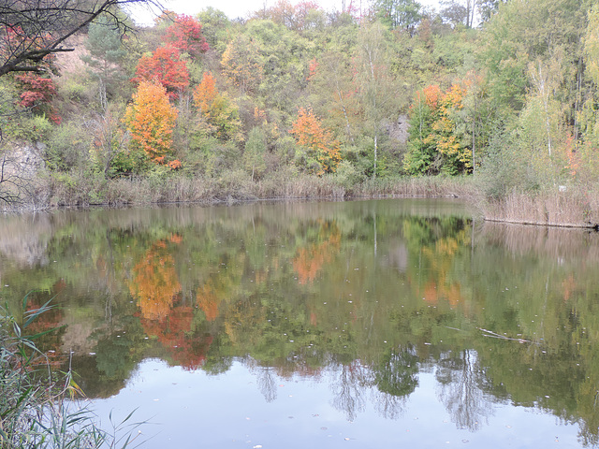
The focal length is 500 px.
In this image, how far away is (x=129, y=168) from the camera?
97.8 feet

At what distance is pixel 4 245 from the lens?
13.8m

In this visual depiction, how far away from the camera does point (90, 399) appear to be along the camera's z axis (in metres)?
4.71

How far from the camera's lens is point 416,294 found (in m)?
8.40

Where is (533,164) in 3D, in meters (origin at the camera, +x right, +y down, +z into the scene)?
(8.54, -2.21, 18.16)

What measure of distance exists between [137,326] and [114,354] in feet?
3.22

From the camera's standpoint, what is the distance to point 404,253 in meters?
12.4

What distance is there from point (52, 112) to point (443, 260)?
26.5 metres

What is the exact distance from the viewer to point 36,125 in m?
26.1

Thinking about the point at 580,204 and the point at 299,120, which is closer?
the point at 580,204

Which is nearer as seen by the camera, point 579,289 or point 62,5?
point 62,5

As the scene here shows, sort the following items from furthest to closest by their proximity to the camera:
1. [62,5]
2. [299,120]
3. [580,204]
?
[299,120] → [580,204] → [62,5]

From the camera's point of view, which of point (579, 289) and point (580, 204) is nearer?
point (579, 289)

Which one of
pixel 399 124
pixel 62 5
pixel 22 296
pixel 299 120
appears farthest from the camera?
pixel 399 124

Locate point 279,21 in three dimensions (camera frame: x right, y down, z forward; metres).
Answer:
(-1.99, -20.07, 49.16)

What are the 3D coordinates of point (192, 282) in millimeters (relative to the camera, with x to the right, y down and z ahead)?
(-2016, 1083, 9336)

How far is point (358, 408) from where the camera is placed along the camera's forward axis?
4.60 meters

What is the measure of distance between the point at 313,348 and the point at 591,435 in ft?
9.55

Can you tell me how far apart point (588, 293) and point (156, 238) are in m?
11.4

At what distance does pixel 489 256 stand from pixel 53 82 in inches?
1075

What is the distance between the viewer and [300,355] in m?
5.73

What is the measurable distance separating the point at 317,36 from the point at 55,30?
44.0m

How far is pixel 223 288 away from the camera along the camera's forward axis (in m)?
8.84
